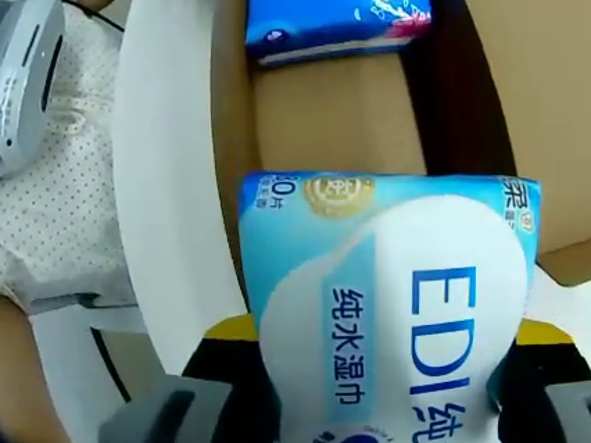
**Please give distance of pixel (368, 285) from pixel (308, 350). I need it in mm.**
roughly 24 mm

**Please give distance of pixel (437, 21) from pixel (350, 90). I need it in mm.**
roughly 88 mm

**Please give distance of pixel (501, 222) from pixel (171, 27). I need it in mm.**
roughly 340 mm

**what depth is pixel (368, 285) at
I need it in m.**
It's roughly 0.065 m from the lens.

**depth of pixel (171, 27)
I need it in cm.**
Roughly 24.8 cm.

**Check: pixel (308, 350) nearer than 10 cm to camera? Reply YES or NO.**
YES.

